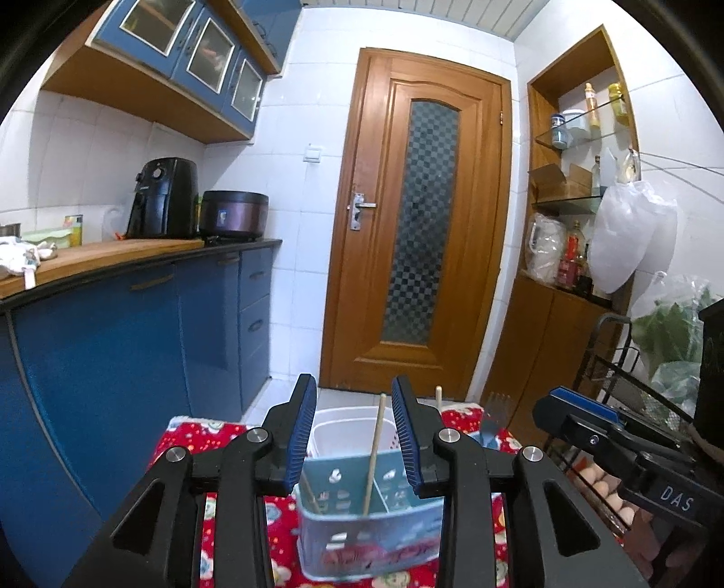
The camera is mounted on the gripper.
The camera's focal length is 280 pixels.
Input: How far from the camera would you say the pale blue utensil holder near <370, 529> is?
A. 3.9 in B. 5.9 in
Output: B
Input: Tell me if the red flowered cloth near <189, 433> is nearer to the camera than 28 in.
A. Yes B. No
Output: A
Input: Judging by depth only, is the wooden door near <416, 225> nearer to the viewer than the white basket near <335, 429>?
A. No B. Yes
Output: A
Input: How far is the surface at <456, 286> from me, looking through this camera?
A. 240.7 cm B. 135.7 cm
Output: B
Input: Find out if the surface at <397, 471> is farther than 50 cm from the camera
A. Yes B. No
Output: B
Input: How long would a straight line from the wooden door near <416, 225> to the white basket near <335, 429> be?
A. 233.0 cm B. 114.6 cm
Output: B
